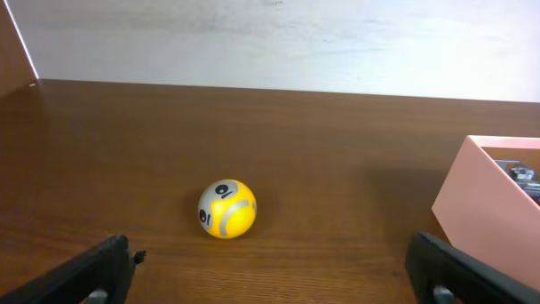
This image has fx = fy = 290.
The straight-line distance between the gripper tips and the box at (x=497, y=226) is 23.8 cm.
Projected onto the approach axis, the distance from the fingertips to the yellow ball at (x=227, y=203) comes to 14.7 cm.
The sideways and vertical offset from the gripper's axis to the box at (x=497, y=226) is 18.7 cm right and 9.2 cm down.
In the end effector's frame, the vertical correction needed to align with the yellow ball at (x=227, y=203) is 9.3 cm down.
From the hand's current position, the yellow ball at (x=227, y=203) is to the left.
